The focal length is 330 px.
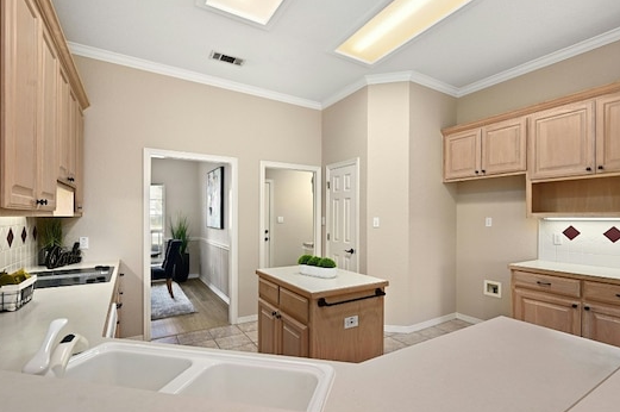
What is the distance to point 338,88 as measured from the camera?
421cm

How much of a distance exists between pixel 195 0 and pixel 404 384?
116 inches

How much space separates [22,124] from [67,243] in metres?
2.28

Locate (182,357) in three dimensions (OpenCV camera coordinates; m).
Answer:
(-0.39, 0.47, 1.00)

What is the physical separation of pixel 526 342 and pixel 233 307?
348 centimetres

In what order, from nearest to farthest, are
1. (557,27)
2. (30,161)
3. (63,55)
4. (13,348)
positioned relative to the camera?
1. (13,348)
2. (30,161)
3. (63,55)
4. (557,27)

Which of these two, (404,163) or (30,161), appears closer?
(30,161)

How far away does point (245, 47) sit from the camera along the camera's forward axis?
3.27 m

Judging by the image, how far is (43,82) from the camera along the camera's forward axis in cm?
171

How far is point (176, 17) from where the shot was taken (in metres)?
2.85

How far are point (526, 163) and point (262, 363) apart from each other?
328 centimetres

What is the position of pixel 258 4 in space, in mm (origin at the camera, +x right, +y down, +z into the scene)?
(-398, -1593, 2715)

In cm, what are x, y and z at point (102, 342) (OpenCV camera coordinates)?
(-72, 48, 117)

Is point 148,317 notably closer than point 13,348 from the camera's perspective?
No

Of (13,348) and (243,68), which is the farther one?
(243,68)

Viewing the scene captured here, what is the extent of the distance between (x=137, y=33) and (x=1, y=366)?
2.96 metres

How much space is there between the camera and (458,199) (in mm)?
4086

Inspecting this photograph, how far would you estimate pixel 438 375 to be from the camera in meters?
0.75

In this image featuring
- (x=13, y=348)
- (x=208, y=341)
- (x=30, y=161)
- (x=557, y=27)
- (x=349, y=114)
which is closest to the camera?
(x=13, y=348)

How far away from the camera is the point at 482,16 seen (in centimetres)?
266

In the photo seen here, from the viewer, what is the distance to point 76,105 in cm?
284

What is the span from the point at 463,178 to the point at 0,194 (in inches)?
150

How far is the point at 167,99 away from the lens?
372 centimetres
